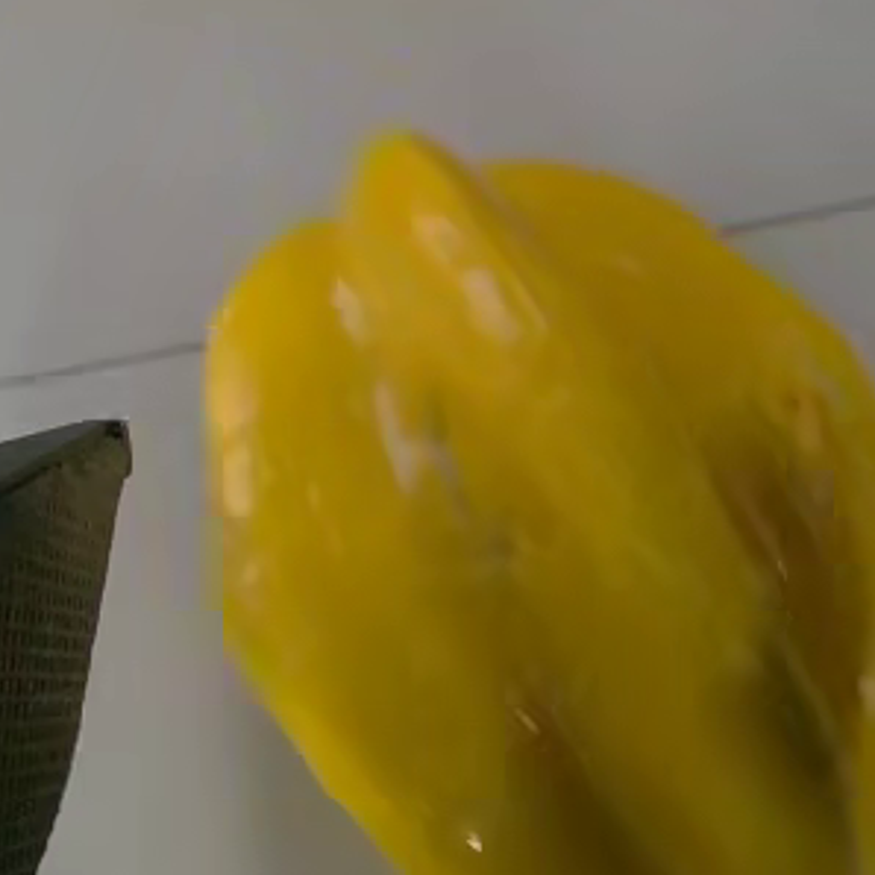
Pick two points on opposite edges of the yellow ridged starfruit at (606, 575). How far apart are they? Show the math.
True size ≈ 6.8 cm
Opposite edges: (357, 818), (847, 340)
Size in pixels = √((847 − 357)² + (818 − 340)²) = 685 px
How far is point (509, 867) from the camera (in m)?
0.098
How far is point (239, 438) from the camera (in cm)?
12.0
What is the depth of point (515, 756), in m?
0.100
